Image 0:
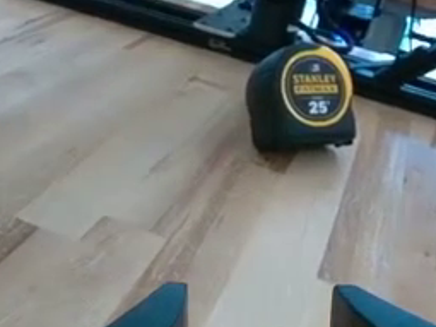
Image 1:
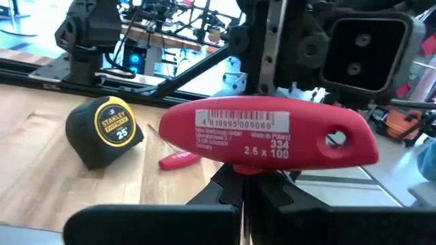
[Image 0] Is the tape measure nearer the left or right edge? right
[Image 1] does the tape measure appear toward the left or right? left
